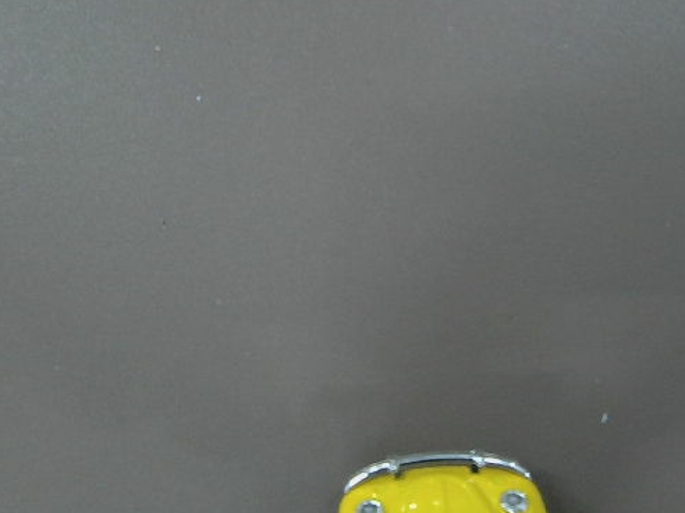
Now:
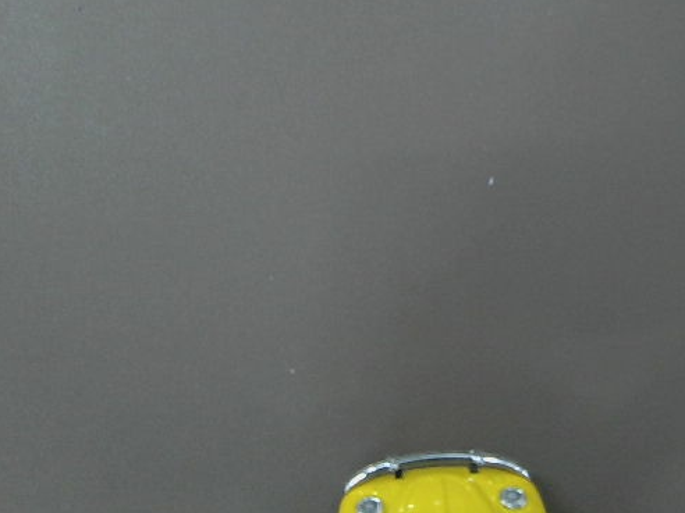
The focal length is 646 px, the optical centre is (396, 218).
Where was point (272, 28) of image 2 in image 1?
[368, 239]
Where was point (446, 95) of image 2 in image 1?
[553, 313]
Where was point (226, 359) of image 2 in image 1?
out of view
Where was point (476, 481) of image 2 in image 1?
moved
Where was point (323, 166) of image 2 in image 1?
[424, 393]
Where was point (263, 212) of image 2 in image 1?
[362, 444]
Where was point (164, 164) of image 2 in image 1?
[258, 393]
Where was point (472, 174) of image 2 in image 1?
[581, 402]
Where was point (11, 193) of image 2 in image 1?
[100, 425]
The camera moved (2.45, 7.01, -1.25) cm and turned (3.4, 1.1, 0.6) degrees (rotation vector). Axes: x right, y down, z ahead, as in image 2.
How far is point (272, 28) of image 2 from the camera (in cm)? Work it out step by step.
Match in image 1: (368, 239)
Lens distortion: small
Without the rotation = (368, 239) rotated by (-3.4, -1.1, -0.6) degrees = (356, 278)
Shift in y = 278 - 28 = 250 px
Pixels from centre = 278 - 218 = 60 px
Depth = (focal length × move down - pixels from centre × move ahead) / shift = (646 × 7.01 - 60 × (-1.25)) / 250 = (4528.46 - (-75)) / 250 = 4603.46 / 250 = 18.4 cm
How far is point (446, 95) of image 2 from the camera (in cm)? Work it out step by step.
Match in image 1: (553, 313)
Lens distortion: small
Without the rotation = (553, 313) rotated by (-3.4, -1.1, -0.6) degrees = (543, 350)
Shift in y = 350 - 95 = 255 px
Pixels from centre = 350 - 218 = 132 px
Depth = (focal length × move down - pixels from centre × move ahead) / shift = (646 × 7.01 - 132 × (-1.25)) / 255 = (4528.46 - (-165)) / 255 = 4693.46 / 255 = 18.4 cm
